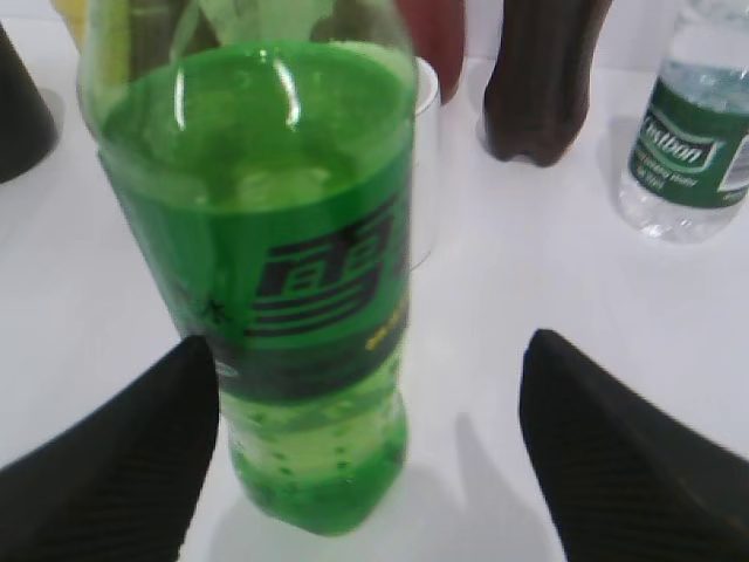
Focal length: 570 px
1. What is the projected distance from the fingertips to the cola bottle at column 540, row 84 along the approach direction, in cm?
17.5 cm
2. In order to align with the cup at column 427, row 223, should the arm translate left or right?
Right
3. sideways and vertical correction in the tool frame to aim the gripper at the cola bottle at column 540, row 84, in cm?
8.2 cm right, 3.6 cm up
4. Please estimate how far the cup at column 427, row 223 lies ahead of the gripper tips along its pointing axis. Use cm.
12.2 cm
